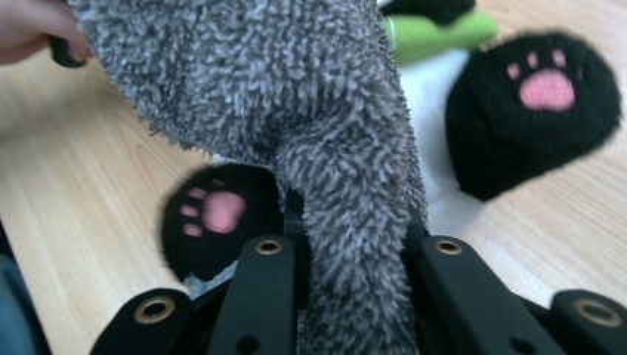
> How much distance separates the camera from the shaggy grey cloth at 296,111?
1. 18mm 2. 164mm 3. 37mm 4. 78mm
4
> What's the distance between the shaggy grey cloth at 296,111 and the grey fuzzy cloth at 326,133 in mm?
9mm
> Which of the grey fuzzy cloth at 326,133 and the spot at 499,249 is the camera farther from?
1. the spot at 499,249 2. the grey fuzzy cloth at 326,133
1
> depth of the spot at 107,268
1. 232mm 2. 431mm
1
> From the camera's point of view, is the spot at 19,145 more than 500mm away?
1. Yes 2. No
2
